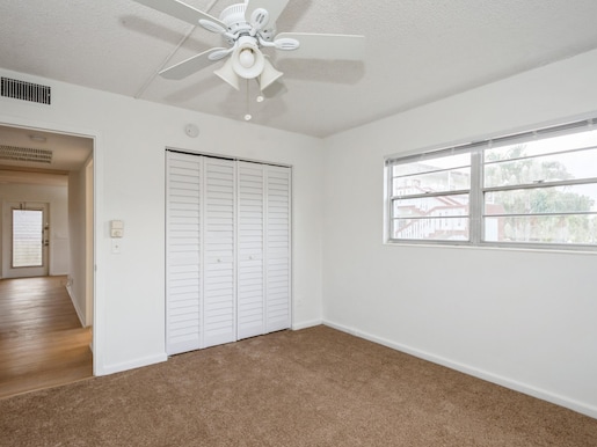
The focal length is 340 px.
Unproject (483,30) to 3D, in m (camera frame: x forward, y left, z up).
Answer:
(2.08, -1.14, 1.18)

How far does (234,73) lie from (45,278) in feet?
31.1

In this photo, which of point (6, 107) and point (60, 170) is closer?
point (6, 107)

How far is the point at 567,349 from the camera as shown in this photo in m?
2.45

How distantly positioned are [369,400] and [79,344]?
3.25m

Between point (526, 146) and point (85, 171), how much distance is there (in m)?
5.37

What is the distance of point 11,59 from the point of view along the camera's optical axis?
241 centimetres

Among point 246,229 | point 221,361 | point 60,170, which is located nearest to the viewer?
point 221,361

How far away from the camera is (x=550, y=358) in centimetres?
254

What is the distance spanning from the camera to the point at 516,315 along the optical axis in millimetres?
2707

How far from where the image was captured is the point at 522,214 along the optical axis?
2.75m

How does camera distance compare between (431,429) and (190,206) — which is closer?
(431,429)

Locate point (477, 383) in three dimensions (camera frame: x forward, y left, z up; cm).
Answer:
(282, -146, -132)

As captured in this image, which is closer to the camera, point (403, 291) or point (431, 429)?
point (431, 429)

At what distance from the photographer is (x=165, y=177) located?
3.34m

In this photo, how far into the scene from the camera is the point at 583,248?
2438 millimetres

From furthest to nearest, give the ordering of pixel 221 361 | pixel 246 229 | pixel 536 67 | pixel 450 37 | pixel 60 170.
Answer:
1. pixel 60 170
2. pixel 246 229
3. pixel 221 361
4. pixel 536 67
5. pixel 450 37

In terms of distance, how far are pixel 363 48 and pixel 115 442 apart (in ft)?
8.63

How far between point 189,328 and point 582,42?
12.9 ft

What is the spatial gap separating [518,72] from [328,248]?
8.83 feet

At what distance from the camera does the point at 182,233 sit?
3458mm

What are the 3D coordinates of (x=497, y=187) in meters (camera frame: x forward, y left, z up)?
(2.89, -1.69, 0.31)

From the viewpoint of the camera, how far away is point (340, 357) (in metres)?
3.39
